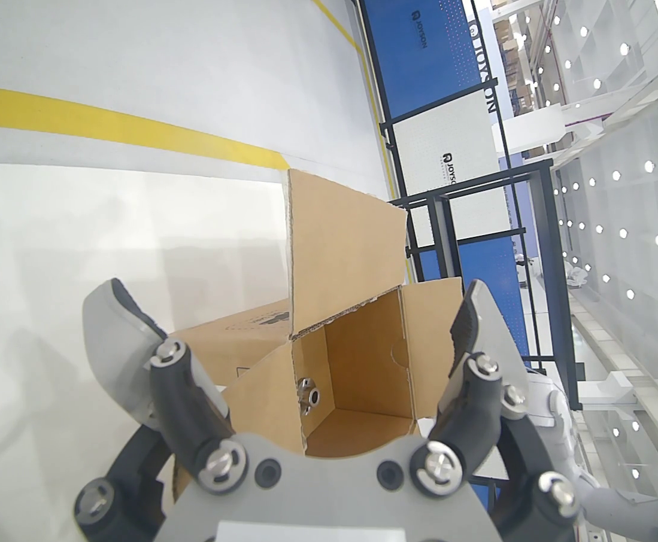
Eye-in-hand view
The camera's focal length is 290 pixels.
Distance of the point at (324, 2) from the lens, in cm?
233cm.
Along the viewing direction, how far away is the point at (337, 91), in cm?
224cm.
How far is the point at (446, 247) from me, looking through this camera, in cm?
107cm.
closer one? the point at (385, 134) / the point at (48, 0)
The point at (48, 0).
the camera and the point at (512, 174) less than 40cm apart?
No.
